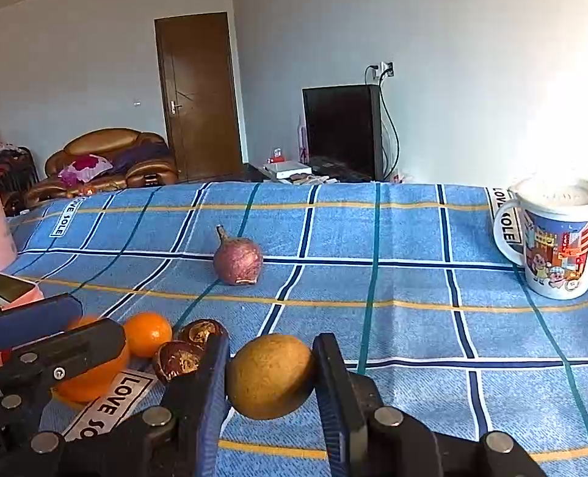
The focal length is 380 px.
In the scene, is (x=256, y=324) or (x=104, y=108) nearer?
(x=256, y=324)

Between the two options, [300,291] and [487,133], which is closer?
[300,291]

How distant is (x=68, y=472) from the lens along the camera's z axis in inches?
2.20

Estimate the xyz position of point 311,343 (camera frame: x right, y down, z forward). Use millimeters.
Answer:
(13, 78, 271)

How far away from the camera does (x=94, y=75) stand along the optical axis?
11.763 feet

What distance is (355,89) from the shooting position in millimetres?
1618

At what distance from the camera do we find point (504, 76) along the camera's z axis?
1.03 meters

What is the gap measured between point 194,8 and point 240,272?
15.066ft

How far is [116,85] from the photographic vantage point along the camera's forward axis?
12.246 ft

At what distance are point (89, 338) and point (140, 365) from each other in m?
0.14

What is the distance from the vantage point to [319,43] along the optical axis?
2.21m

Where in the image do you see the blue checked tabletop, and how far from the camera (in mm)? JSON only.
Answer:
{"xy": [477, 334], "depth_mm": 260}

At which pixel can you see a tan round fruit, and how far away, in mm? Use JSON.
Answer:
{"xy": [270, 375], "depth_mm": 101}

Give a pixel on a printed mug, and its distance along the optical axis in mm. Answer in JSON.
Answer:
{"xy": [557, 244], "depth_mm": 268}

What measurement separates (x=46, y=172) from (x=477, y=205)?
4255 mm

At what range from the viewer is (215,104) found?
14.210 ft

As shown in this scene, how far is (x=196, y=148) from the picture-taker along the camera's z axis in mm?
4400

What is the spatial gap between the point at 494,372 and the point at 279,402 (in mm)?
185

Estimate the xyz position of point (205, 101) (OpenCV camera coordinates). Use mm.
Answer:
(-1055, -1674, 4269)

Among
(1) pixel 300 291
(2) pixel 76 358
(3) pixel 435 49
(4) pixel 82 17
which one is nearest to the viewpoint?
(2) pixel 76 358

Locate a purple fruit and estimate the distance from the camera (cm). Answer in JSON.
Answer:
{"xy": [237, 259], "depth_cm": 35.0}
